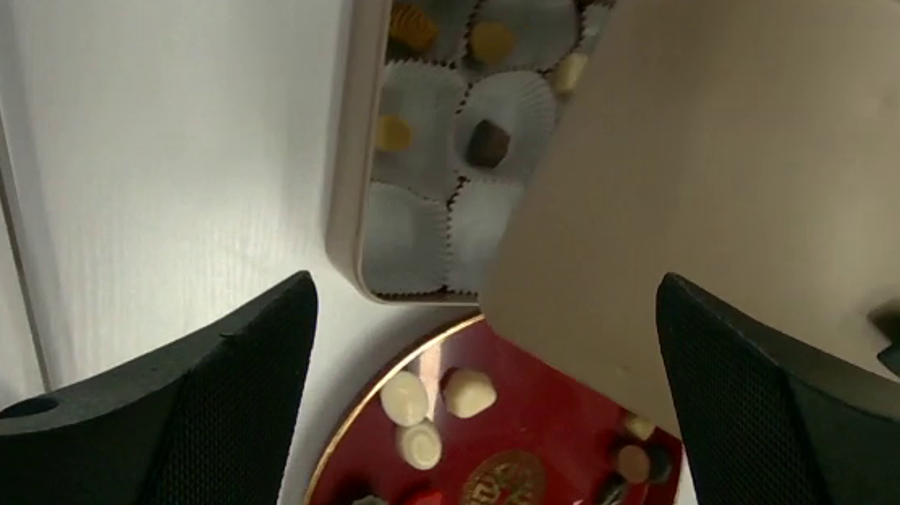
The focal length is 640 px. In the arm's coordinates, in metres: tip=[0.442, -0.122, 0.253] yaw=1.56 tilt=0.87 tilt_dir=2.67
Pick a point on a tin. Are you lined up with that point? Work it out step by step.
Tin: at (350, 130)
Where the gripper would land if lowered straight down: (292, 200)
Error right in the image: about 0.027 m
Error up in the image: about 0.039 m
Image right, in the arm's axes = (cos(yaw), sin(yaw)) = (cos(1.56), sin(1.56)) = (0.011, 1.000)
Image up, in the arm's axes = (-sin(yaw), cos(yaw)) = (-1.000, 0.011)
Move = error right * image right + error up * image up = 0.027 * (0.011, 1.000) + 0.039 * (-1.000, 0.011) = (-0.039, 0.027) m
New position = tip + move = (0.442, -0.122) + (-0.039, 0.027) = (0.403, -0.095) m
Distance to move = sqrt((-0.039)^2 + 0.027^2) = 0.047 m
Lined up (within 0.02 m)? 0.047 >= 0.02, so no
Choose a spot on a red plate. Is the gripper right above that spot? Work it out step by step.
Red plate: at (539, 421)
Where the gripper would land if lowered straight down: (292, 200)
Error right in the image: about 0.167 m
Error up in the image: about -0.167 m
Image right, in the arm's axes = (cos(yaw), sin(yaw)) = (cos(1.56), sin(1.56)) = (0.011, 1.000)
Image up, in the arm's axes = (-sin(yaw), cos(yaw)) = (-1.000, 0.011)
Move = error right * image right + error up * image up = 0.167 * (0.011, 1.000) + (-0.167) * (-1.000, 0.011) = (0.169, 0.165) m
New position = tip + move = (0.442, -0.122) + (0.169, 0.165) = (0.611, 0.043) m
Distance to move = sqrt(0.169^2 + 0.165^2) = 0.236 m
Lined up (within 0.02 m)? 0.236 >= 0.02, so no
